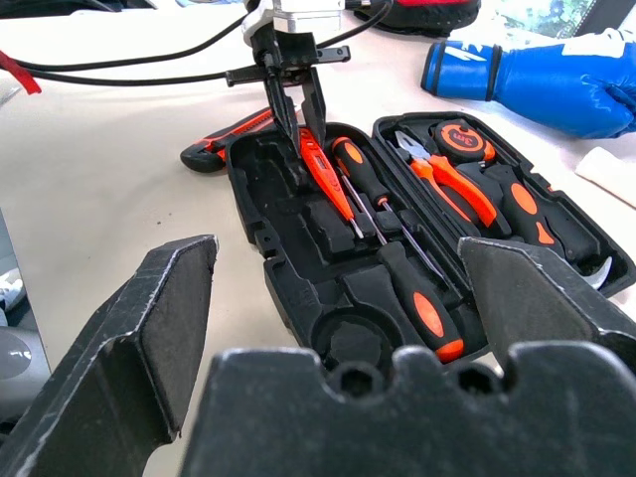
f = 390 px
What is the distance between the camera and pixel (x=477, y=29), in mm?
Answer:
606mm
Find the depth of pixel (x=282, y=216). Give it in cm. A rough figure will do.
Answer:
29cm
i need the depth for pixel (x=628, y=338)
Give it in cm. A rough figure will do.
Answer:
6cm
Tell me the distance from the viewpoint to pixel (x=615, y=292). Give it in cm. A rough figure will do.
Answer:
28cm
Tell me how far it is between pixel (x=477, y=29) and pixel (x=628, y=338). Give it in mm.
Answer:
680mm
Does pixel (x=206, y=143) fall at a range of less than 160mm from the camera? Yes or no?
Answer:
no
